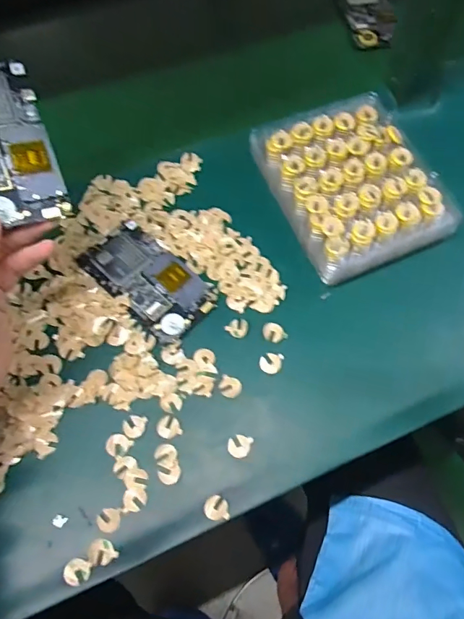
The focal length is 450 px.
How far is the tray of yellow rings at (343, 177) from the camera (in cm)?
44.6
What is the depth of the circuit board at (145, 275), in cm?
41.7
